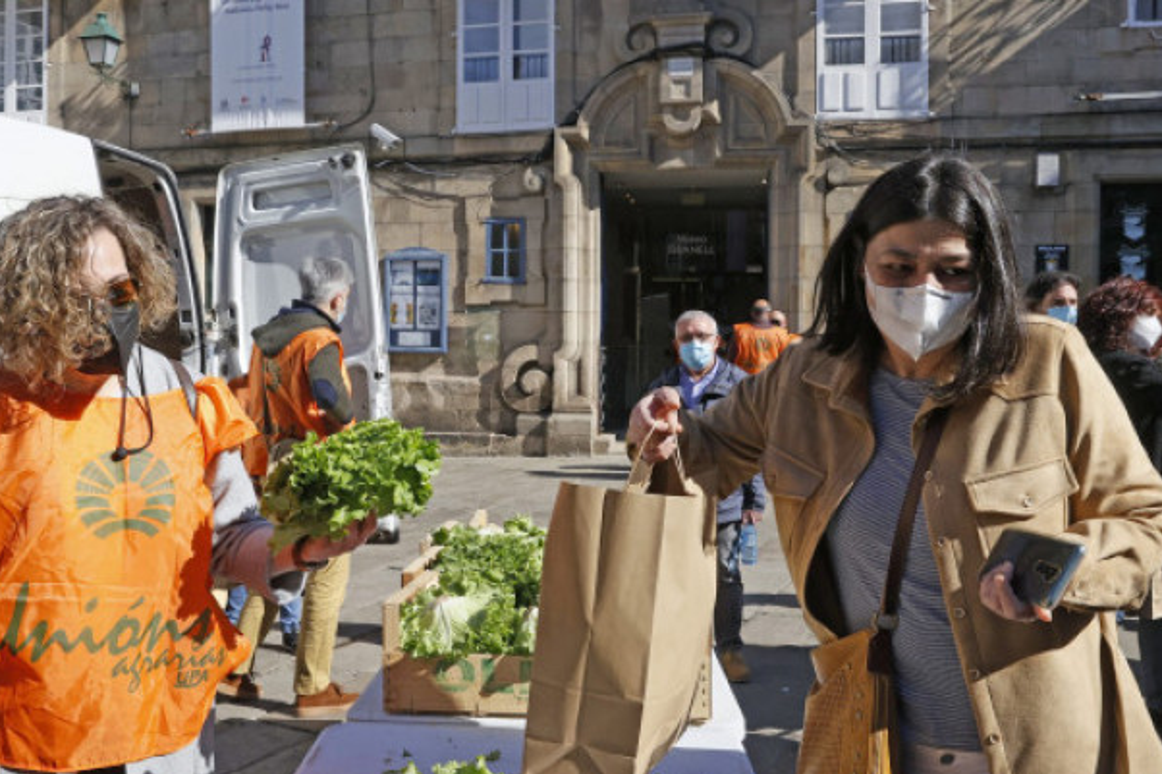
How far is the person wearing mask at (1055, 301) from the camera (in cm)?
567.2
